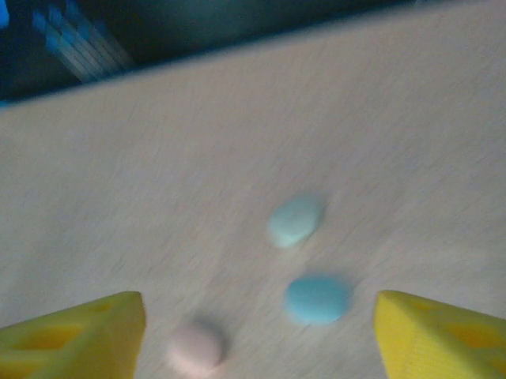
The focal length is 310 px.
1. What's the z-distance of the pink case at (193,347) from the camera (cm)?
33.0 cm
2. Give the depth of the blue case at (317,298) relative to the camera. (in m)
0.285 m
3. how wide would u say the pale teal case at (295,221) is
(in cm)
4.3 cm
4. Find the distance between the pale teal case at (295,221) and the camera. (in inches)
12.8 in
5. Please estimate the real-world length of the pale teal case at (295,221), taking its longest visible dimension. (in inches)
2.7 in
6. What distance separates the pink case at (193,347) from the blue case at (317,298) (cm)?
14.8 cm
